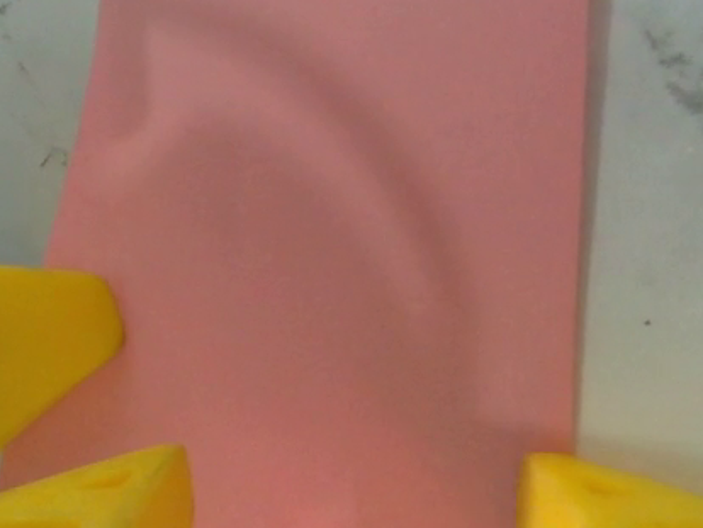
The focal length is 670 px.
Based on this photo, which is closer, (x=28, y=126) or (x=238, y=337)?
(x=238, y=337)

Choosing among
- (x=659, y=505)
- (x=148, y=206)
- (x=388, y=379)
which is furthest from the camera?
(x=148, y=206)

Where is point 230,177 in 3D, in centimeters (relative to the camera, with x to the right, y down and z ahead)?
(-2.2, -1.6, 12.1)

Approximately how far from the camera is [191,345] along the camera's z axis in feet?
0.422

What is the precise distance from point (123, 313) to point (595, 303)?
9.3 centimetres

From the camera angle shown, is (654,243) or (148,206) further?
(148,206)

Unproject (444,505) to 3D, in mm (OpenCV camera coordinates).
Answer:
(14, 37, 104)

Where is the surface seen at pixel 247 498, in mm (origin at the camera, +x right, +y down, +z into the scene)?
(-19, 42, 124)

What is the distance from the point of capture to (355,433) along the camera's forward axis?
11.1 cm

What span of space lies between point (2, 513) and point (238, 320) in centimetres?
5.5

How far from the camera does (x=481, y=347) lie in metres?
0.098

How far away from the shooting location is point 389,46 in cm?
10.0

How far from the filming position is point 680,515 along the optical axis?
7.3cm

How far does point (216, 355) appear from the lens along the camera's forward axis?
0.126 meters

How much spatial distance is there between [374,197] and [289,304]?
0.083 feet

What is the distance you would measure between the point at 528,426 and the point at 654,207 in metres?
0.035

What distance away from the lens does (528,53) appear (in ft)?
0.293

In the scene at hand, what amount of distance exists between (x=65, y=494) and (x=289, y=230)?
0.180ft

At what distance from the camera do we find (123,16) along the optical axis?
131mm

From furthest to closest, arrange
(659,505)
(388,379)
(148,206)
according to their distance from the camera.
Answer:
(148,206) → (388,379) → (659,505)

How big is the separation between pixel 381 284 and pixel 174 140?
0.171 ft

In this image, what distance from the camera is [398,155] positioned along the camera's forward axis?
10.2 cm

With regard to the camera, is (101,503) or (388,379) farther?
(388,379)
